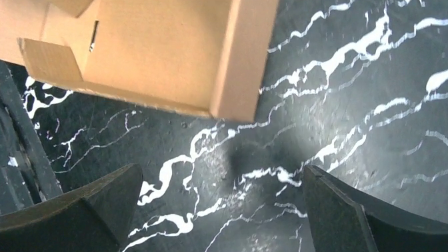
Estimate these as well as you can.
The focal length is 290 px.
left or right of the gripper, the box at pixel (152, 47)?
For the box, it's left.
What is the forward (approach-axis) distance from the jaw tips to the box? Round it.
14 cm from the fingertips.
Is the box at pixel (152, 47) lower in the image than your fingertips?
No.
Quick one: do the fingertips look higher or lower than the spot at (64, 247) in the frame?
In the frame, the fingertips appear higher than the spot at (64, 247).
